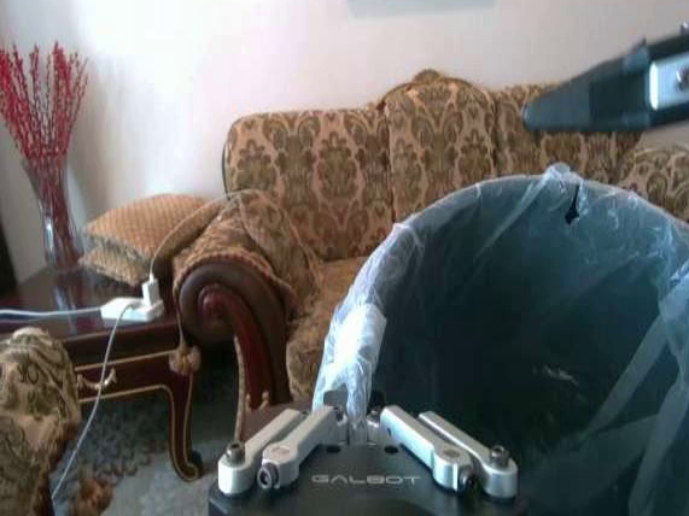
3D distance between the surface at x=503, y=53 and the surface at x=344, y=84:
0.87 metres.
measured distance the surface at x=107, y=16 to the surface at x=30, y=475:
1.70 metres.
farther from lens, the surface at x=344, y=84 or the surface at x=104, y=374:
The surface at x=344, y=84.
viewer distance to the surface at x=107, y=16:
1.81 metres.
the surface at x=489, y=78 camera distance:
2.15 metres.
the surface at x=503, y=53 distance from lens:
2.14 metres.
